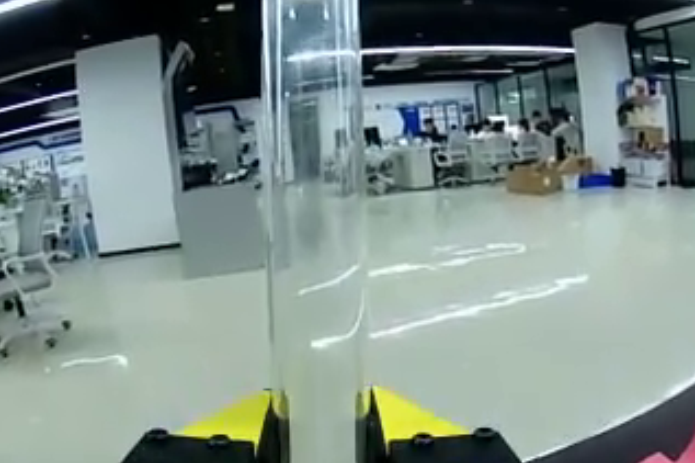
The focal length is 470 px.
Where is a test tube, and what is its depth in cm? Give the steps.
Location: (312, 77)
Opposite edges: (269, 307), (365, 304)
Apparent size = sqrt((365 - 269)^2 + (307 - 304)^2) = 96 px
Real size: about 2.0 cm
Depth = focal length * real size / apparent size = 470 * 2.0 / 96 = 9.8 cm
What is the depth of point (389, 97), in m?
5.47
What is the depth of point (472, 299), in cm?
269.7
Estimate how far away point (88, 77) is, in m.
4.42
